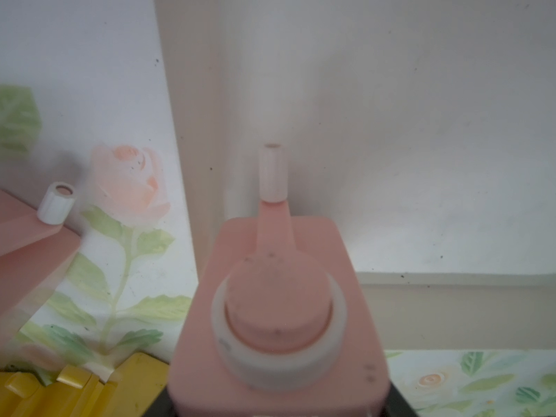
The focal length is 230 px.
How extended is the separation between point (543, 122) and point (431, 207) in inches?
2.56

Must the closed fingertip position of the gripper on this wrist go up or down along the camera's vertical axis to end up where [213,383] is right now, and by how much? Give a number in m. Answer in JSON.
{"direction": "up", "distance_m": 0.017}

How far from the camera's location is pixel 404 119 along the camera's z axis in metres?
0.12

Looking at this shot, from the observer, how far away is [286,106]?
11.8cm

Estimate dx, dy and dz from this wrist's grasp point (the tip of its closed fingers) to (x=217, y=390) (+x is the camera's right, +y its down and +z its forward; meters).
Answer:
(-0.015, -0.016, -0.042)

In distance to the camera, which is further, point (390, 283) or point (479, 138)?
point (390, 283)

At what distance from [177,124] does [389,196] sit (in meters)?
0.12

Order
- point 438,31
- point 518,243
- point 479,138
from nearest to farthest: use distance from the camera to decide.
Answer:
point 438,31 → point 479,138 → point 518,243

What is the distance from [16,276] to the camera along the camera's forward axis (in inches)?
4.37

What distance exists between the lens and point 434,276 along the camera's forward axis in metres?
0.17

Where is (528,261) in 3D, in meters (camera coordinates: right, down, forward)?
(0.183, 0.036, 0.168)

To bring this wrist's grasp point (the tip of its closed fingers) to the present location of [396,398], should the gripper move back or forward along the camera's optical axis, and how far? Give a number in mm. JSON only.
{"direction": "back", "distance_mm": 40}

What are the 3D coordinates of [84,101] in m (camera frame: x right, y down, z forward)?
(-0.095, -0.049, 0.118)

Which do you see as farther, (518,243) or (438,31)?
(518,243)

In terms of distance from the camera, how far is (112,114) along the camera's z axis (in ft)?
0.40

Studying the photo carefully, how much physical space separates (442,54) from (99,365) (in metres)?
0.33

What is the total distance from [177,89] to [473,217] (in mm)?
187

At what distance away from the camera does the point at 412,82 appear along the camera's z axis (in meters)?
0.12

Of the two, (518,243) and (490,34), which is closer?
(490,34)

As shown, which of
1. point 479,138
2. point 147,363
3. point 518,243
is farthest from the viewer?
point 147,363

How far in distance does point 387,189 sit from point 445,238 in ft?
0.19

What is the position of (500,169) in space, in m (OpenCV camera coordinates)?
(0.129, -0.021, 0.136)

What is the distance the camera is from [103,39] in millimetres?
107

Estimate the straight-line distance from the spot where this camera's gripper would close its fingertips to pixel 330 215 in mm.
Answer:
79

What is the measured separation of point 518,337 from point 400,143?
156mm

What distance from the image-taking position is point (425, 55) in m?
0.11

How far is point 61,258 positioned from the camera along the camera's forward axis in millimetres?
133
